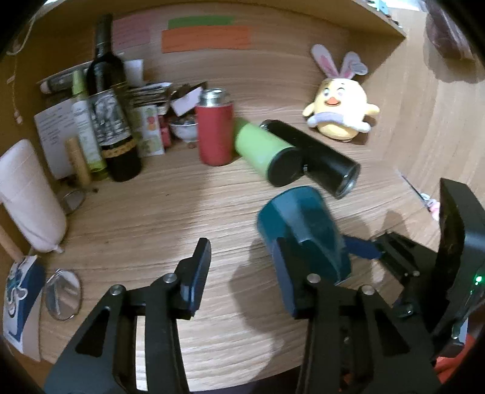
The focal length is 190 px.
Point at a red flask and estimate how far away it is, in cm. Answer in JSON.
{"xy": [214, 110], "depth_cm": 25.1}
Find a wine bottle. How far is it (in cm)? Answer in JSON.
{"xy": [105, 75], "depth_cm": 16.7}
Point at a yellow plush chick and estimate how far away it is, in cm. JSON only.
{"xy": [339, 108], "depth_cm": 37.0}
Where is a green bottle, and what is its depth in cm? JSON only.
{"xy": [96, 164], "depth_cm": 26.1}
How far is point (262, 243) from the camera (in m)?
0.20
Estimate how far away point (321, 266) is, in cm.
12.3
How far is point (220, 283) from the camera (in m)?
0.16
